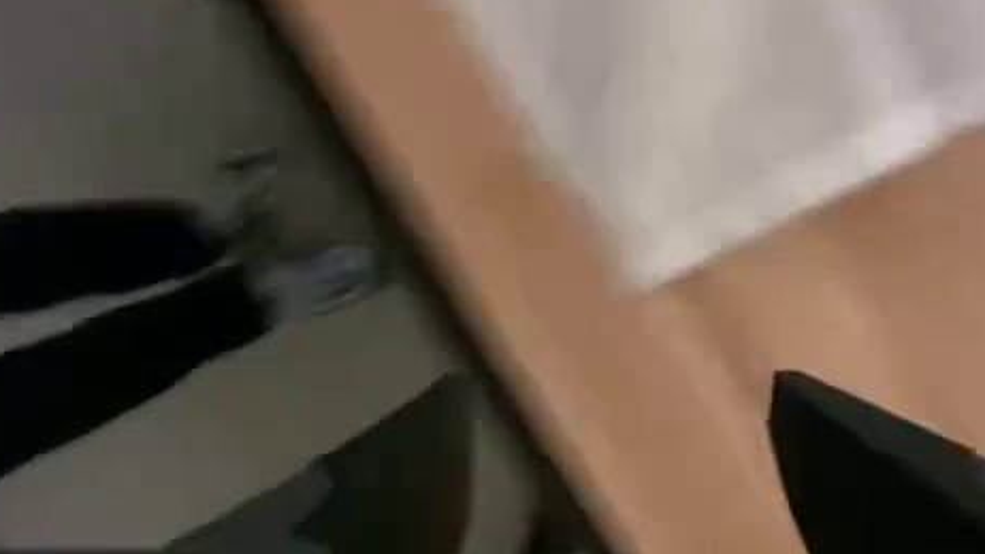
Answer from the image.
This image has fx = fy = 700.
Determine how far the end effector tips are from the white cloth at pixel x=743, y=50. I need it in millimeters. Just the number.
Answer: 125
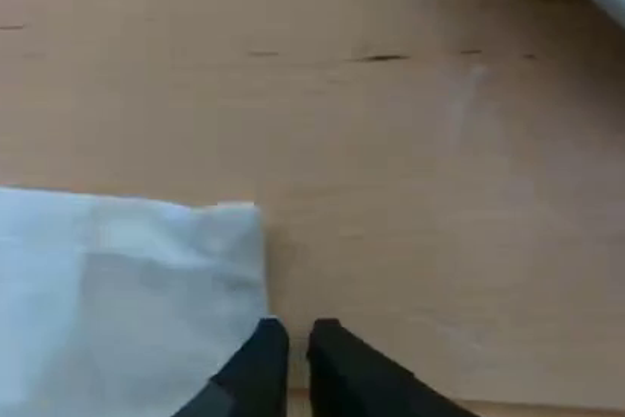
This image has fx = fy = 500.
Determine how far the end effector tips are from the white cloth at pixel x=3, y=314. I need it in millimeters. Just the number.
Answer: 80
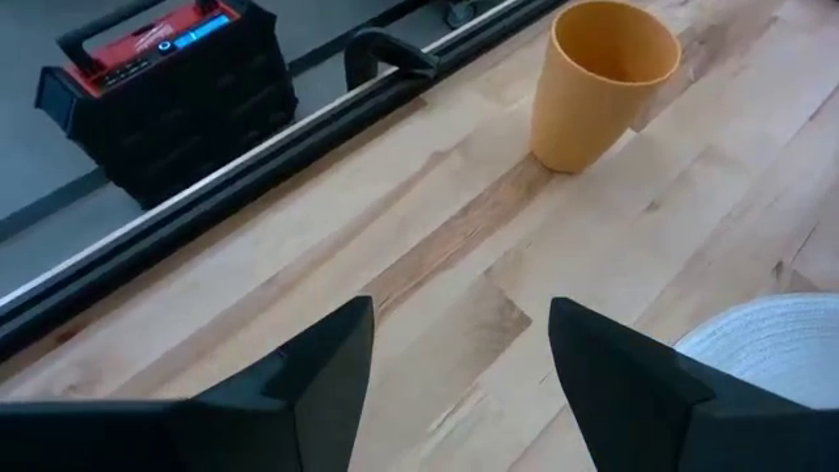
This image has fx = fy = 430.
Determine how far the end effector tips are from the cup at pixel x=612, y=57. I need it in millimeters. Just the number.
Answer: 267
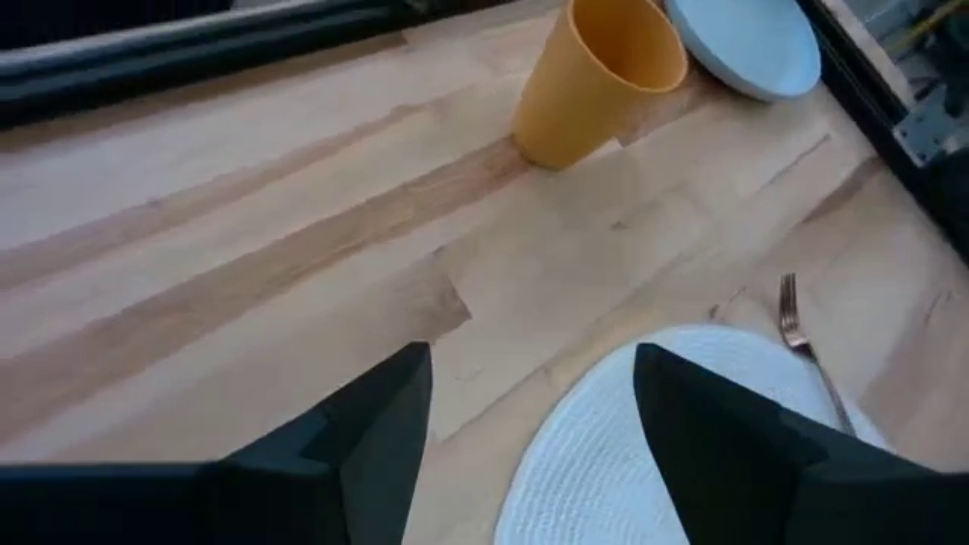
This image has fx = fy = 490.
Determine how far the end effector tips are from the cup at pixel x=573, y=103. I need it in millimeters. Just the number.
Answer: 212
